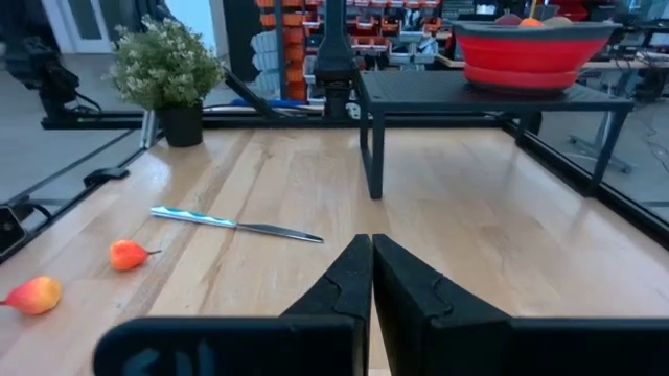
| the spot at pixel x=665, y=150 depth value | 2.873m |
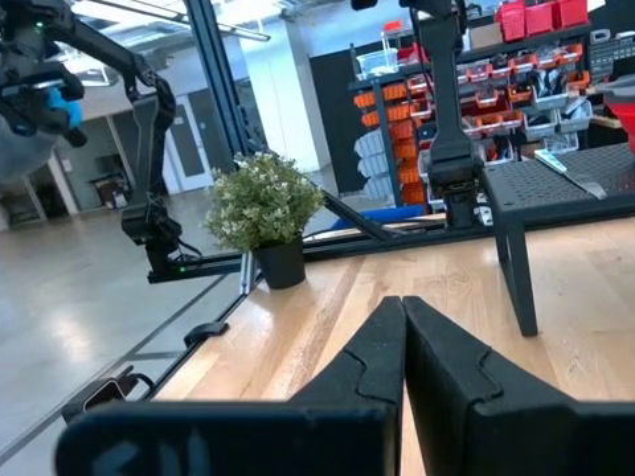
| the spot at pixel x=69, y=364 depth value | 2.700m |
